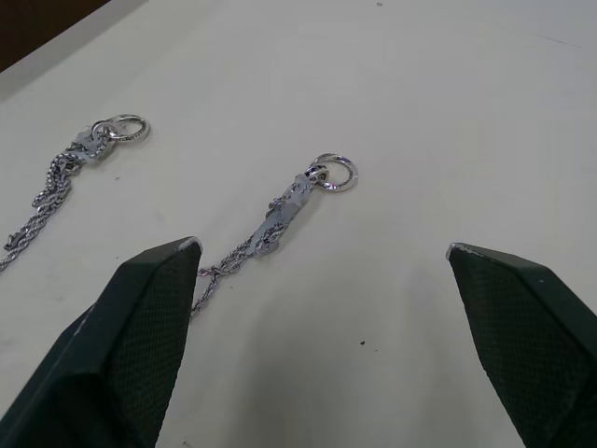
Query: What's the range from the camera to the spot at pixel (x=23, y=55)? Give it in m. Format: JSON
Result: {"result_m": 0.203}
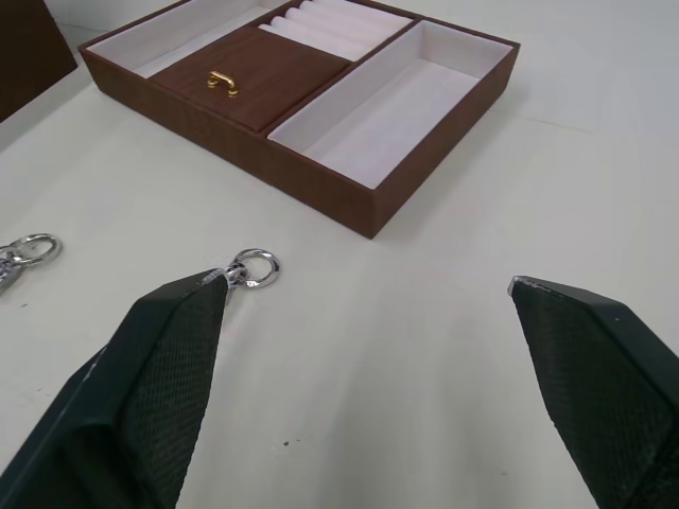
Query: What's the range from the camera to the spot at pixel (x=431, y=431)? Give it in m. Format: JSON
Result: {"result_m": 0.132}
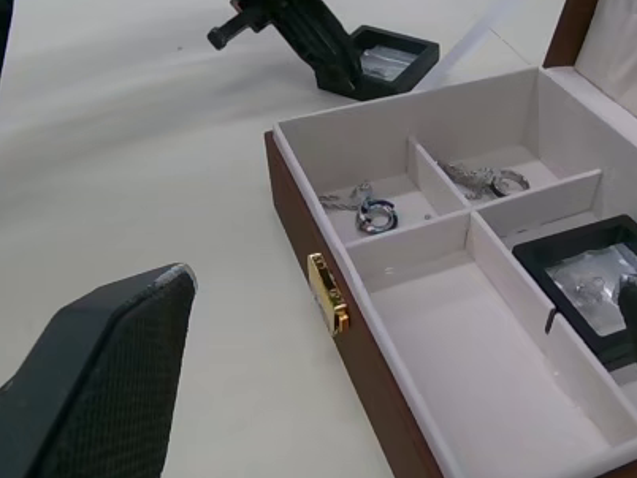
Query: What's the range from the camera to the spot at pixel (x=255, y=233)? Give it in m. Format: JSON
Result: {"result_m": 0.346}
